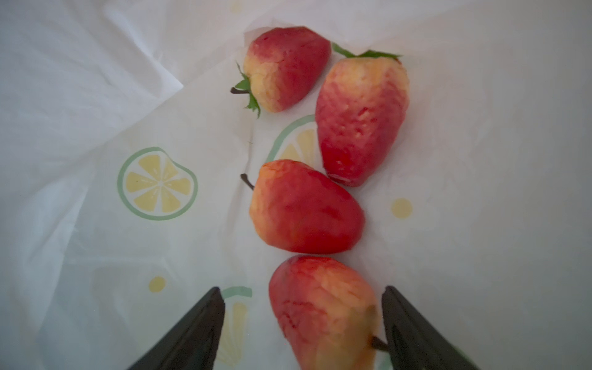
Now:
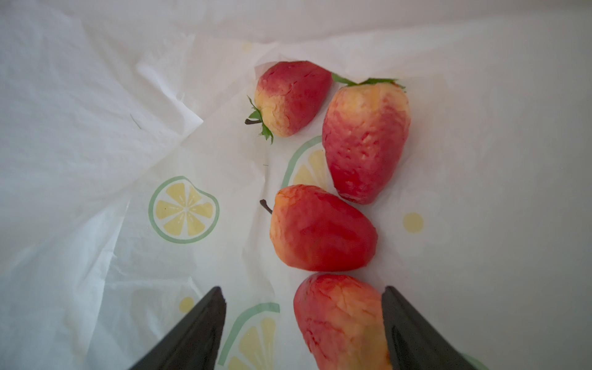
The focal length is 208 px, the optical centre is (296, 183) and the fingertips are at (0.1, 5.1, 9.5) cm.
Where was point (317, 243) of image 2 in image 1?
[302, 221]
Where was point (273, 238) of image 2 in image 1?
[253, 214]
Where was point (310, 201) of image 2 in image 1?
[298, 176]
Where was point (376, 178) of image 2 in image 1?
[369, 159]
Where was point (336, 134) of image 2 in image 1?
[332, 108]
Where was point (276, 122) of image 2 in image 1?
[266, 93]
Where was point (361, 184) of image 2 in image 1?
[352, 165]
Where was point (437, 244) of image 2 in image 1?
[424, 229]
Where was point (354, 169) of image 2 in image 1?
[346, 147]
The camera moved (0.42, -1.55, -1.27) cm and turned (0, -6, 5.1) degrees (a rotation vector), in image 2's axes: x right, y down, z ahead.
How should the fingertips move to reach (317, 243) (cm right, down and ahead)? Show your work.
Match in image 1: (302, 221)
Lens distortion: small
Without the rotation = (302, 221) rotated by (0, 6, -5.1) degrees = (327, 220)
Disparity in y = 220 - 243 = -23 px
Pixels from centre = 220 - 183 = 37 px
Depth = (focal length × move down - pixels from centre × move ahead) / disparity = (208 × (-1.55) - 37 × (-1.27)) / (-23) = (-322.4 - (-46.99)) / (-23) = -275.41 / (-23) = 12.0 cm
Right of the camera ≈ 1.2 cm
Down from the camera ≈ 3.2 cm
From the fingertips = (right, down, depth) - fingertips = (1.2, 3.2, 12.0) - (0.1, 5.1, 9.5) = (1.1, -1.9, 2.5) cm
Would the fingertips close on that exact spot? no
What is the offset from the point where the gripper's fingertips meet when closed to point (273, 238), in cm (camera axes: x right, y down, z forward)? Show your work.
Match in image 1: (253, 214)
Lens distortion: small, but non-square pixels can throw off triangulation
Estimated depth ≈ 14.2 cm
Right of the camera ≈ -1.6 cm
Down from the camera ≈ 3.5 cm
From the fingertips = (right, down, depth) - fingertips = (-1.6, 3.5, 14.2) - (0.1, 5.1, 9.5) = (-1.7, -1.6, 4.7) cm
Would the fingertips close on that exact spot? no
